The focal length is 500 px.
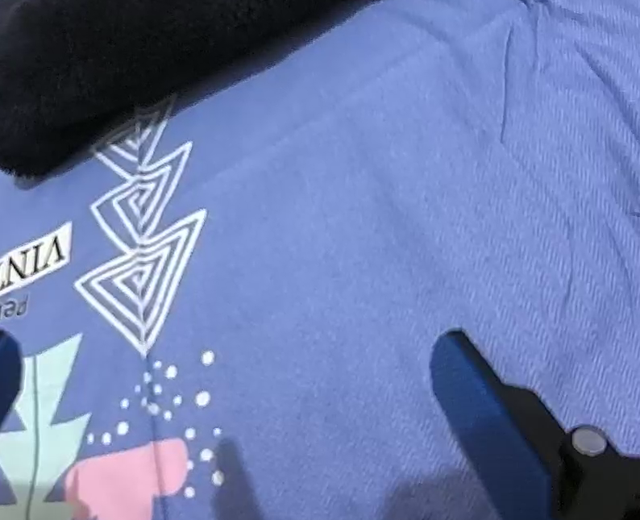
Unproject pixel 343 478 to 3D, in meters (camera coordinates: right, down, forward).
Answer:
(0.012, 0.084, 0.180)

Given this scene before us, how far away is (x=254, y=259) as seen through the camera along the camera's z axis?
0.239 metres

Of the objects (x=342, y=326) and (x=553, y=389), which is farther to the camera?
(x=342, y=326)

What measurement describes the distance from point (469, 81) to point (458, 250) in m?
0.086

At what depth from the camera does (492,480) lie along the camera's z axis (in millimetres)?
87

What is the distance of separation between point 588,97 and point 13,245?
0.395 m

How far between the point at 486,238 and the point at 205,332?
0.135 metres

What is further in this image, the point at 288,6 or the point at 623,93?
the point at 288,6

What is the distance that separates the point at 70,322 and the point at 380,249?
7.64 inches

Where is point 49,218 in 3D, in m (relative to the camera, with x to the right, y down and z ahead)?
(-0.203, -0.028, 0.335)

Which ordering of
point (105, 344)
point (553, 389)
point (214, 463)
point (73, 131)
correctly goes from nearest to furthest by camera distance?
point (553, 389) → point (214, 463) → point (105, 344) → point (73, 131)

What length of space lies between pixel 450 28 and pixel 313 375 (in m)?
0.187

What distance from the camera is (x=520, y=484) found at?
7.6 centimetres

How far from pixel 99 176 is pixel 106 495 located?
224 millimetres

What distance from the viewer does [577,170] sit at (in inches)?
7.19

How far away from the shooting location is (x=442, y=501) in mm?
162

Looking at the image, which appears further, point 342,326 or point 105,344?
point 105,344

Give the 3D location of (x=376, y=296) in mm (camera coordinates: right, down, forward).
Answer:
(24, 15, 204)

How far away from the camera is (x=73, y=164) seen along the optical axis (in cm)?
35.2

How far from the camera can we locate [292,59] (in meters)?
0.285

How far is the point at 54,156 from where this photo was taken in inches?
13.46

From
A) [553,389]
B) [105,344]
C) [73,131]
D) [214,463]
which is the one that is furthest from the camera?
[73,131]

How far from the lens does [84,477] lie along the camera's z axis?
22.2 cm
